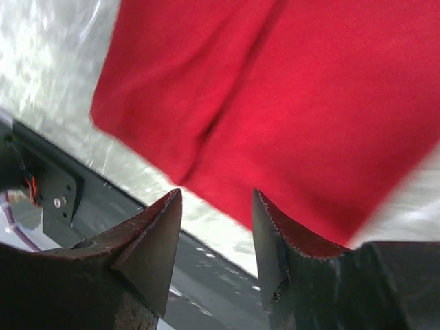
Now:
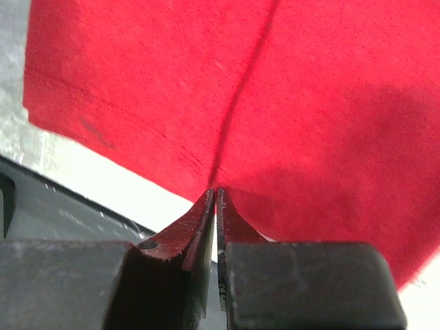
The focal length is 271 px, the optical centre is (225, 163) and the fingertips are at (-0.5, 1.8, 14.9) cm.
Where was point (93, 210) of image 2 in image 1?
[132, 203]
